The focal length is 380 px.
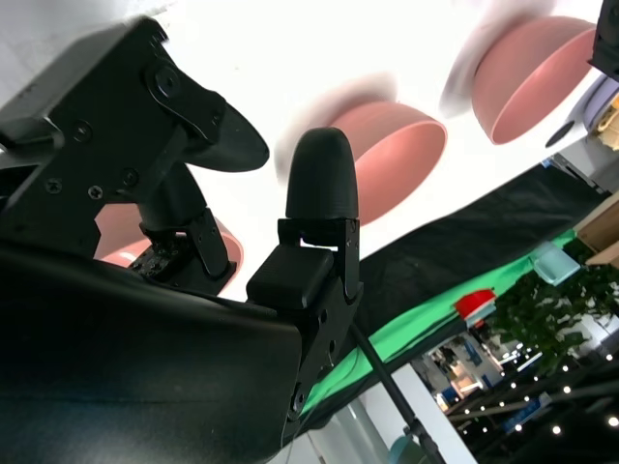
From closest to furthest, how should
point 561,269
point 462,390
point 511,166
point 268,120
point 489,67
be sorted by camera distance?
1. point 268,120
2. point 489,67
3. point 511,166
4. point 561,269
5. point 462,390

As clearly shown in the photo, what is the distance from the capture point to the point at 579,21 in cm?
30.2

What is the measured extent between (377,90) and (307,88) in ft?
0.24

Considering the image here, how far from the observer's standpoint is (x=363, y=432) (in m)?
1.60

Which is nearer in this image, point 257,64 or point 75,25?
point 75,25

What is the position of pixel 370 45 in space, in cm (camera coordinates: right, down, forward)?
(4.2, -13.4, 26.8)

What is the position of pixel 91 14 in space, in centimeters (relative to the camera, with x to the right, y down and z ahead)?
(-9.4, -9.5, 16.1)

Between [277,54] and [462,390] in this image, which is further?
[462,390]

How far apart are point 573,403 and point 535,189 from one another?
16.796ft

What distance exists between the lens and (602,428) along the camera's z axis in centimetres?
446.6

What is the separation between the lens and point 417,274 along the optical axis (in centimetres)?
84.2

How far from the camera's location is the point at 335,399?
1.08m

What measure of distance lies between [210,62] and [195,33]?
1.9cm

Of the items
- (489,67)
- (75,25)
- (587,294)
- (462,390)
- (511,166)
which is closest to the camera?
(75,25)

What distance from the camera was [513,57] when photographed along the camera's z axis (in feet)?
1.02

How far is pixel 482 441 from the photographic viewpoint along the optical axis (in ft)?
17.01

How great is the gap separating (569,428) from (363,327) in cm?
534.7

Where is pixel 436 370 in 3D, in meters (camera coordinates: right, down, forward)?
(1.751, 1.912, 5.338)

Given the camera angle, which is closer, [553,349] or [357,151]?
[357,151]

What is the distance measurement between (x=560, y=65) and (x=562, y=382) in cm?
565.9

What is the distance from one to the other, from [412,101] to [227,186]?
0.612 ft

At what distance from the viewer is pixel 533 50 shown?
29.8cm

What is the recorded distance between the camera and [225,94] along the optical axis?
232mm
